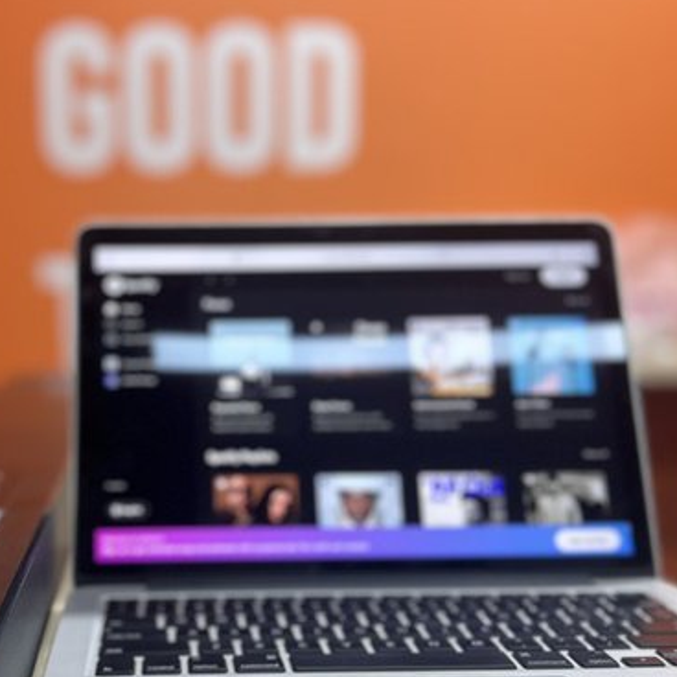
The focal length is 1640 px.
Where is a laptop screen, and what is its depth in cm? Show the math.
Pixel: (357, 400)
Edge pixels: (81, 389), (633, 411)
Size in the image = √((633 − 81)² + (411 − 389)²) = 552 px
Real size ≈ 27.9 cm
Distance = focal length × real size / size in the image = 1640 × 27.9 / 552 = 82.9 cm
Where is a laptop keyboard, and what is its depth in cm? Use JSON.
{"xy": [400, 633], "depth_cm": 71.3}
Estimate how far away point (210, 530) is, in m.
0.804
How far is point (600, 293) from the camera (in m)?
0.840
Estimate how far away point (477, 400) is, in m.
0.826
